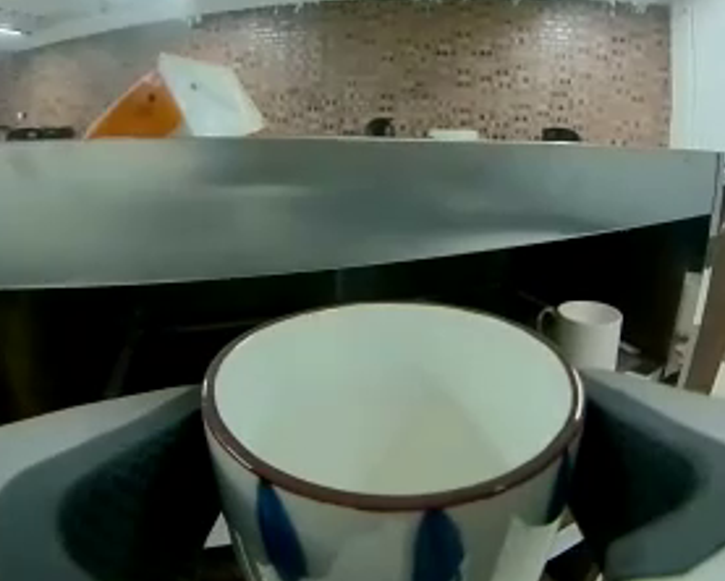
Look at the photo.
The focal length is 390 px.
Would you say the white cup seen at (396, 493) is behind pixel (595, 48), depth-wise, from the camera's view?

nope

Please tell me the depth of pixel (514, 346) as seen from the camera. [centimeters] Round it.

Pixel (514, 346) sits about 10 cm away.

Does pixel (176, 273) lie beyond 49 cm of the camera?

nope

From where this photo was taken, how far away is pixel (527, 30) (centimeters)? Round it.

Somewhere near 293 cm.

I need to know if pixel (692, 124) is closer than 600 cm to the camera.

yep

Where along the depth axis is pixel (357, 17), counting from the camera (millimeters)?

Close to 3205 mm.

